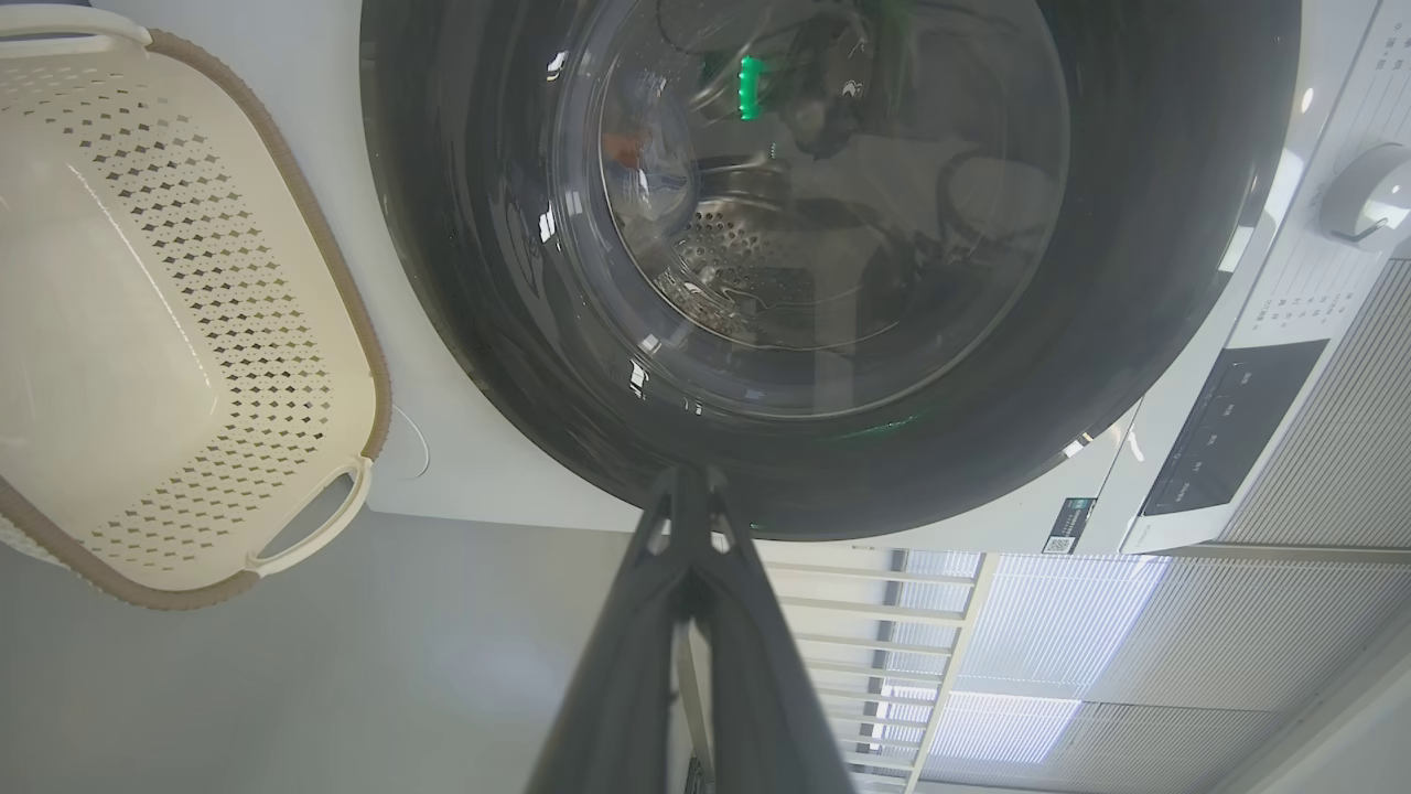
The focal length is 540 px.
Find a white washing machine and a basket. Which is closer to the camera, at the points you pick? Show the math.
White washing machine: at (1061, 163), depth ≈ 29.0 cm
Basket: at (193, 371), depth ≈ 41.3 cm
Depths: 29.0 < 41.3
Closer: white washing machine
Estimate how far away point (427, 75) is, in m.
0.283
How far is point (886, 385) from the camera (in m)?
0.367
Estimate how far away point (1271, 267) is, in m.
0.295
